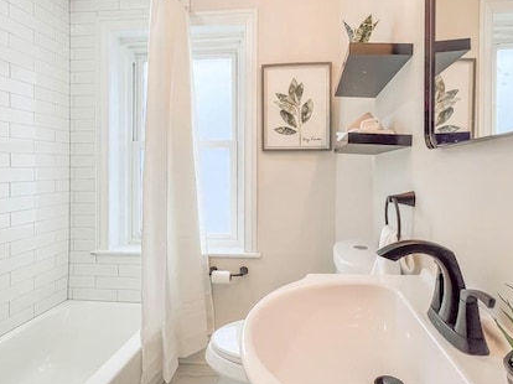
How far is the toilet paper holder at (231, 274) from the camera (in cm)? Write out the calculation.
Edges: (209, 272), (248, 272)
Actual size ≈ 22.9 cm
Size in pixels = 248 - 209 = 39 px
Focal length ≈ 320 px
Distance from the camera = focal length * actual size / size in pixels = 320 * 22.9 / 39 = 187.9 cm
